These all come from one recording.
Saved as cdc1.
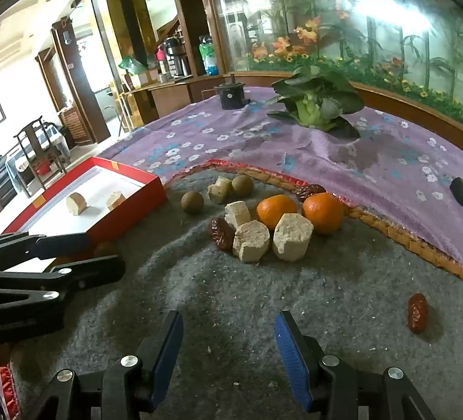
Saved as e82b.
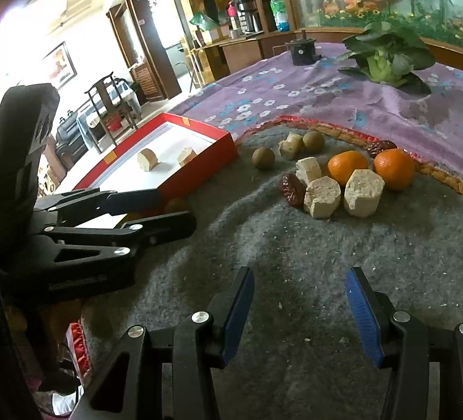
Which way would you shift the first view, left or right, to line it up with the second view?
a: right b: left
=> a
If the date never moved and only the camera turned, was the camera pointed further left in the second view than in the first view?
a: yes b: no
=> a
